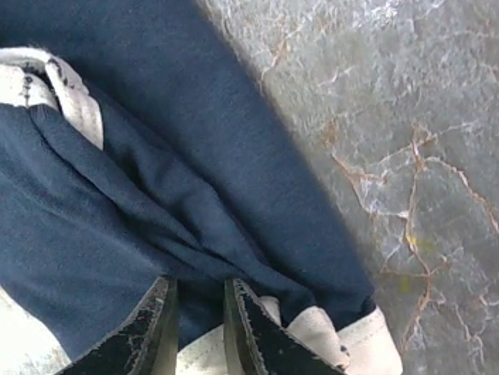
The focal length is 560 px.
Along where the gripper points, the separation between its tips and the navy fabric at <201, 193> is 1.1 cm.
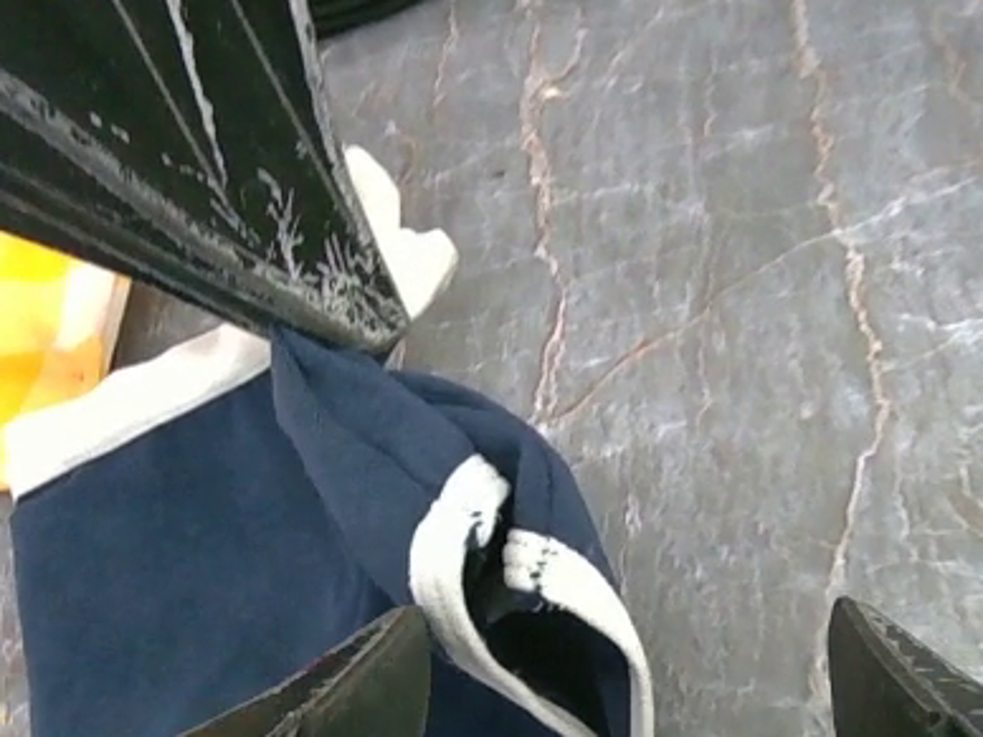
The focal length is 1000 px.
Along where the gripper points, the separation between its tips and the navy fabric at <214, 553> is 4.6 cm.
